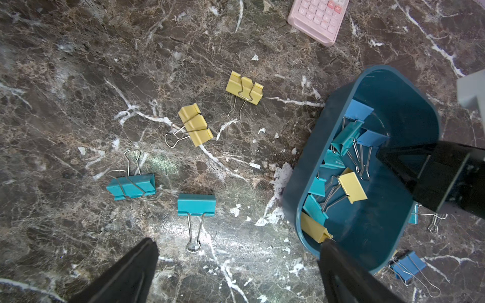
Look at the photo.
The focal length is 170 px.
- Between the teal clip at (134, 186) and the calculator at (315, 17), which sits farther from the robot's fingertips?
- The calculator
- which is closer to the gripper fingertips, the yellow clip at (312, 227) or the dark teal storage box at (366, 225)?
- The yellow clip
